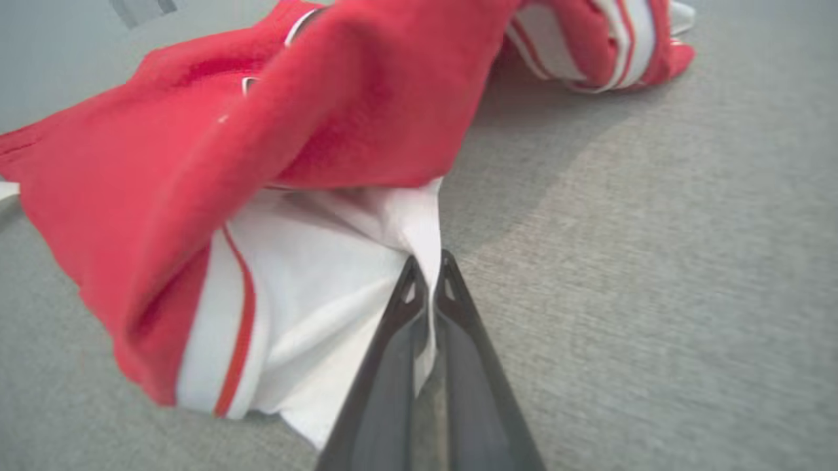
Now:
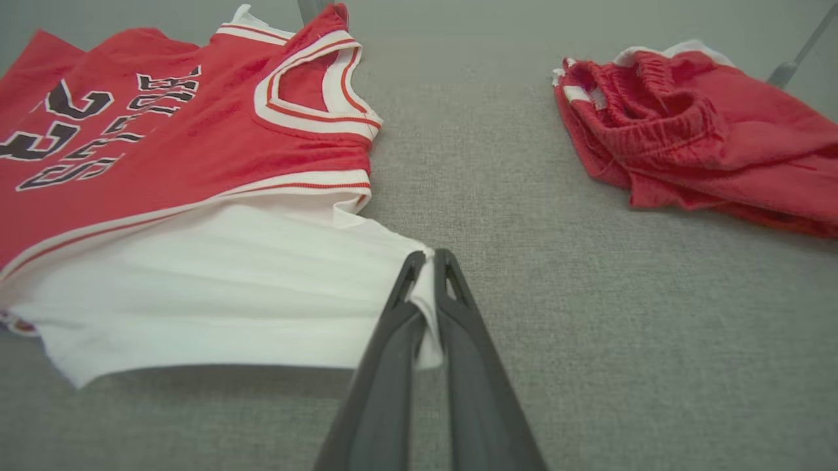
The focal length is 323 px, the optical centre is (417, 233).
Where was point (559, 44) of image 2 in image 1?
out of view
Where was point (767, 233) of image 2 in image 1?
out of view
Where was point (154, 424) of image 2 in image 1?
out of view
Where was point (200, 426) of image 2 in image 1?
out of view
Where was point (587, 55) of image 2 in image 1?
out of view
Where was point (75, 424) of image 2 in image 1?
out of view
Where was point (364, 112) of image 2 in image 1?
out of view
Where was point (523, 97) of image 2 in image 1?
out of view
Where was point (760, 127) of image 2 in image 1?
out of view
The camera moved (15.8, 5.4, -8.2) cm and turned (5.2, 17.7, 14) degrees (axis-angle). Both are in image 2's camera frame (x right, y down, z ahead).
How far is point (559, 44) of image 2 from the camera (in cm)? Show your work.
Same point in image 1: out of view, so can't triangulate
Depth by eye ≈ 33.5 cm
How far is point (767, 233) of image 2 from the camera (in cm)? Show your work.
Same point in image 1: out of view, so can't triangulate
Depth by eye ≈ 16.5 cm
